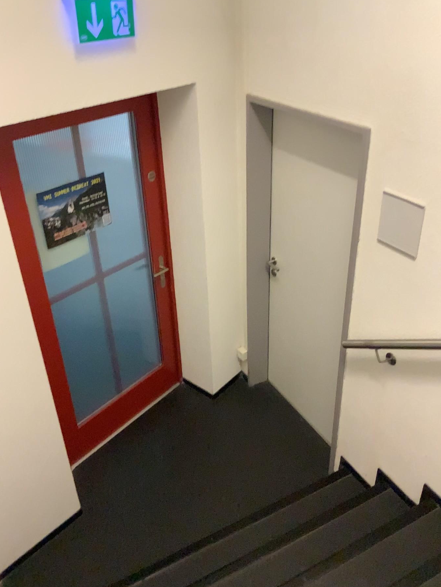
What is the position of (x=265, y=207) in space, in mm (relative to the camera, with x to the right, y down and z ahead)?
(268, -520, 3133)

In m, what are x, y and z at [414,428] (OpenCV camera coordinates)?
(0.85, 0.59, 2.30)

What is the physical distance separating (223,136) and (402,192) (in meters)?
1.27

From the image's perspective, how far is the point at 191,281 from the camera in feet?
10.9

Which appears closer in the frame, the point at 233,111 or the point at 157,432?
the point at 233,111

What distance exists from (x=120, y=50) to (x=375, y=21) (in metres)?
1.04

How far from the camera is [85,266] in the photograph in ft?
9.65

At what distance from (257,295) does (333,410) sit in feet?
3.15

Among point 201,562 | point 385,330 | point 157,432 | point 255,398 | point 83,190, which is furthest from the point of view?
point 255,398

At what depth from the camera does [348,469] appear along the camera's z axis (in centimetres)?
290

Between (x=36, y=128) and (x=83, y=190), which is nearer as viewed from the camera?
(x=36, y=128)

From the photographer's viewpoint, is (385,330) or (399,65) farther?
(385,330)

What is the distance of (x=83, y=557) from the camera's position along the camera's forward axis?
270 cm

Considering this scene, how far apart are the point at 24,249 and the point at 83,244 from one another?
0.50 meters

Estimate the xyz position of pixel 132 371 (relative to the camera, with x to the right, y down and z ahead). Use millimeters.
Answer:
(-590, 524, 3513)

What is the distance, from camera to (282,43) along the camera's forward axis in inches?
94.7

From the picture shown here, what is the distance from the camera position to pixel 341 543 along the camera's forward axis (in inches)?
90.5

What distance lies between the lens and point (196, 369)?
3.66 meters

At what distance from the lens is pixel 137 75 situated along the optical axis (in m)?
2.30

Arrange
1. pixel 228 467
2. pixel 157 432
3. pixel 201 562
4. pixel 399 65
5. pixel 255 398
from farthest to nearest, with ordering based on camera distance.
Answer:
pixel 255 398 → pixel 157 432 → pixel 228 467 → pixel 201 562 → pixel 399 65

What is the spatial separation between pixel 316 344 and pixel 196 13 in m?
1.91

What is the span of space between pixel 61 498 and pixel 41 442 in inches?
17.1

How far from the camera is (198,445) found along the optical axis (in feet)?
11.0
